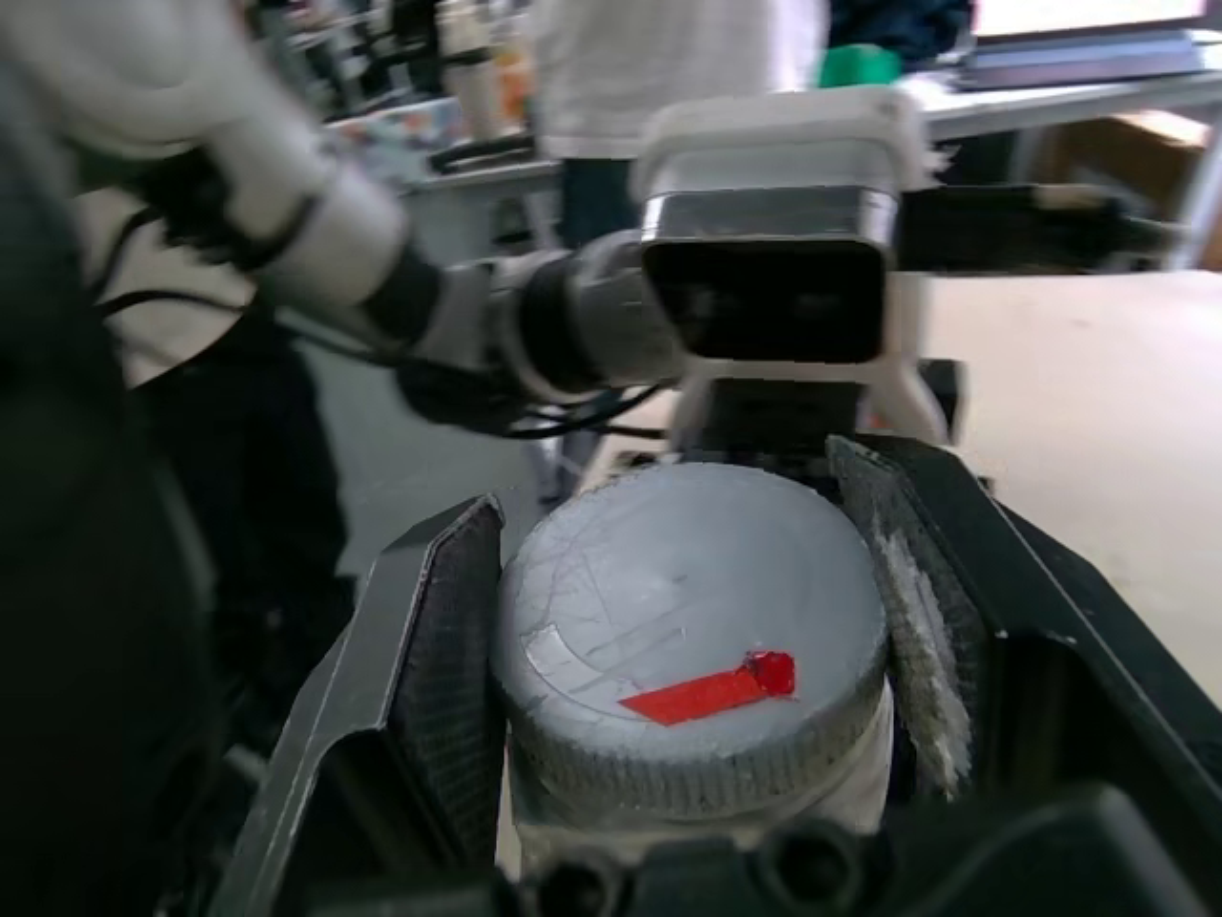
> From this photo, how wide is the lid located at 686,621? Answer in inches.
1.7
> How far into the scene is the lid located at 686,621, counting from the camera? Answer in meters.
0.082
